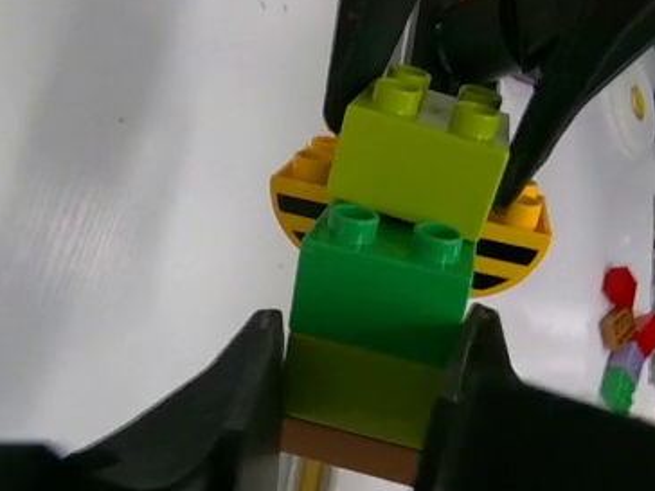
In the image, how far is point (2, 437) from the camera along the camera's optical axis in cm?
27.9

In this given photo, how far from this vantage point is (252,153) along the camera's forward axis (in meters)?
0.39

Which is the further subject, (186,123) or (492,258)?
(186,123)

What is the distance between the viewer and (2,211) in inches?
11.36

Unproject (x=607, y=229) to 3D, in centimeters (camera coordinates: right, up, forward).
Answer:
(30.3, 1.8, 75.5)

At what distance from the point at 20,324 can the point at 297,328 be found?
194 mm

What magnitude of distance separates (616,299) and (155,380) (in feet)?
1.82

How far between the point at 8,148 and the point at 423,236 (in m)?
0.23

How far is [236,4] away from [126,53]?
0.275 ft

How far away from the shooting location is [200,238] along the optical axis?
0.36m

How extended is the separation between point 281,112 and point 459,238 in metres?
0.30

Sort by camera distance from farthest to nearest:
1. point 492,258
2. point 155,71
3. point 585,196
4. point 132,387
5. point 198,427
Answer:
point 585,196 > point 155,71 > point 132,387 > point 492,258 > point 198,427

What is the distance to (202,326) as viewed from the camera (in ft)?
1.16

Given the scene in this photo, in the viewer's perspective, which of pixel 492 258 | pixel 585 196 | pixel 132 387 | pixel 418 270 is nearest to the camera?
pixel 418 270

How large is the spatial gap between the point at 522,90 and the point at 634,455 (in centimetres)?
62.9

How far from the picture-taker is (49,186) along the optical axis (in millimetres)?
304

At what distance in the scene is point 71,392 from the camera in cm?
30.1

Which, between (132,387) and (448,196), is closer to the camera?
(448,196)

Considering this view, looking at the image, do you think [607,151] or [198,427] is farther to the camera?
[607,151]

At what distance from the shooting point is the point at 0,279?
0.28 meters

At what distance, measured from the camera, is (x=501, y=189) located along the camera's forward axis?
14.3cm

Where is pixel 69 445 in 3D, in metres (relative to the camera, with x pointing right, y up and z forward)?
(-0.109, -0.084, 0.298)

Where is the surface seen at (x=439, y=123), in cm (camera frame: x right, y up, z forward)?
(2.2, 2.3, 13.5)
